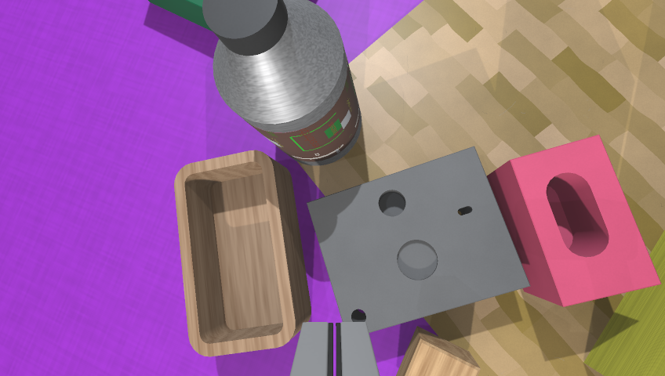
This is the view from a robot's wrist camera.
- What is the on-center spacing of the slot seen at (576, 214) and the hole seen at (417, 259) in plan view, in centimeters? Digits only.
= 8.4
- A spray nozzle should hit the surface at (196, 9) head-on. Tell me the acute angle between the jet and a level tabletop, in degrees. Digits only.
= 1
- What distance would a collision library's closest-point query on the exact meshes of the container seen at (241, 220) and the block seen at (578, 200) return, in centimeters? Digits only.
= 13.6
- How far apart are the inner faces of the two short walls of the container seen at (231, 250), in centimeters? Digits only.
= 10.9
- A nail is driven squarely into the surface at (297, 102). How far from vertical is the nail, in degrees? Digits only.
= 55
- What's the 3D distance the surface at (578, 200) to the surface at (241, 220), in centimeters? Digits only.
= 21.7
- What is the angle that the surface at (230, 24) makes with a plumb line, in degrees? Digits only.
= 90
